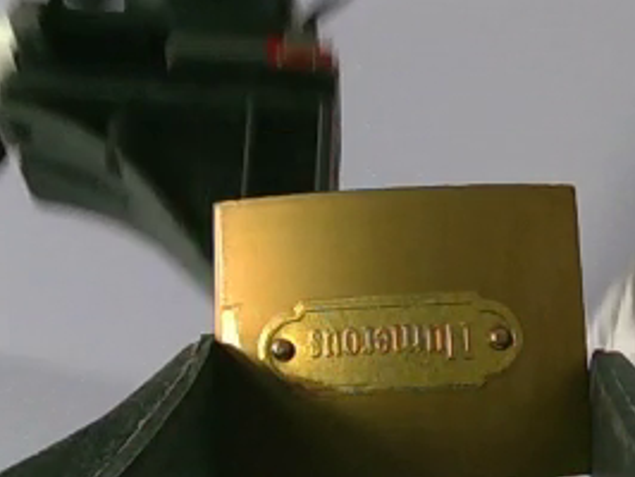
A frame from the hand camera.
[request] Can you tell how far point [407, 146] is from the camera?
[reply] 90.8 centimetres.
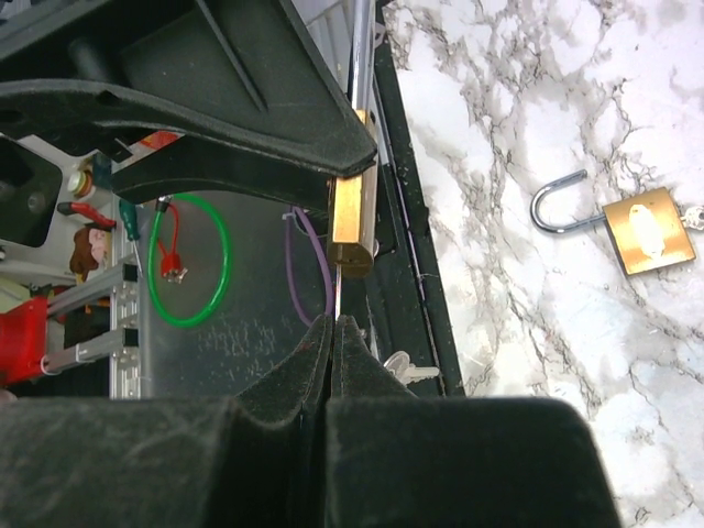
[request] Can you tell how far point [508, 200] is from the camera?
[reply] 44.7 centimetres.
